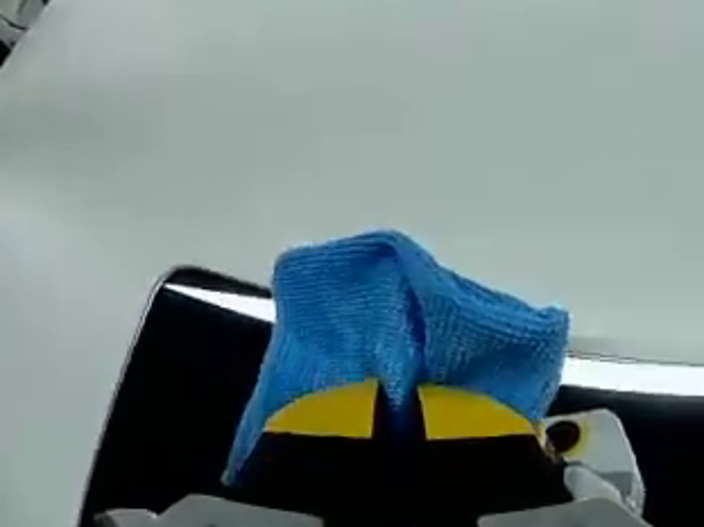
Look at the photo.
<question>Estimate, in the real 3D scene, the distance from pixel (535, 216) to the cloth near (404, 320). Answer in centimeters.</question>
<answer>Looks like 6.4 centimeters.</answer>
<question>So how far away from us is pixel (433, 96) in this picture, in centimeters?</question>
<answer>18.0 centimeters.</answer>
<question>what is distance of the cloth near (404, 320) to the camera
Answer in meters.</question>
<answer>The camera is 0.112 meters from the cloth near (404, 320).</answer>
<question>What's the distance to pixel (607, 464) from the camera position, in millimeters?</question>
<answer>It's 104 millimeters away.</answer>
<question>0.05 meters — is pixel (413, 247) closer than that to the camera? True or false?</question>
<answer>False.</answer>
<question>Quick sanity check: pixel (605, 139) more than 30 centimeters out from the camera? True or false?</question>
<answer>False.</answer>
